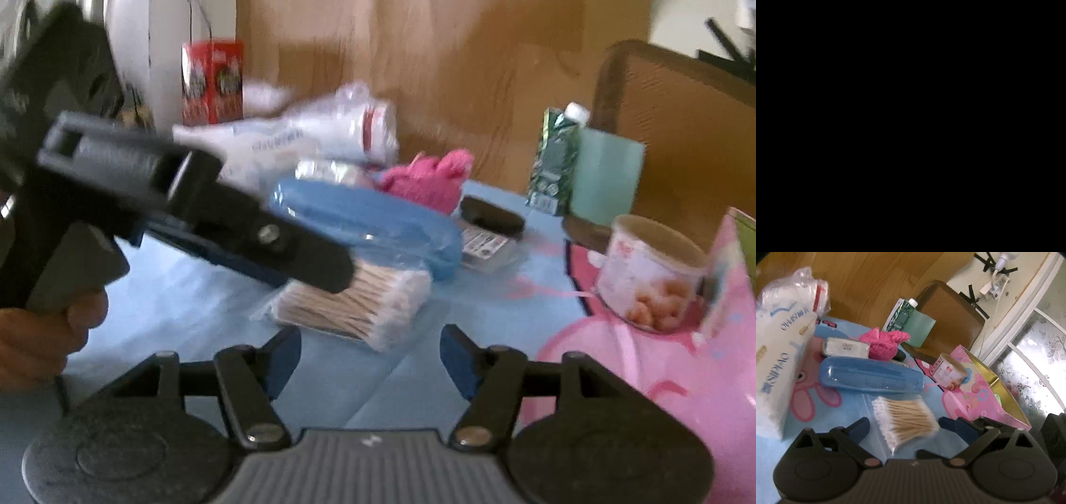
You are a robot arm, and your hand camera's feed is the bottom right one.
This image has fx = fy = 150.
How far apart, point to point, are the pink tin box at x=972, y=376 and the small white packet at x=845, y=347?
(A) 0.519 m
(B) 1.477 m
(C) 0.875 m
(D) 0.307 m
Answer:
D
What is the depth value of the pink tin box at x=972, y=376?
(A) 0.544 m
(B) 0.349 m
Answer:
B
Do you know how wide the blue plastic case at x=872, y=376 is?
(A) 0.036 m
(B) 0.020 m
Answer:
A
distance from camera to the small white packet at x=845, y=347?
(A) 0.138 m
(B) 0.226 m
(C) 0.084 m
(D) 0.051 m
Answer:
A
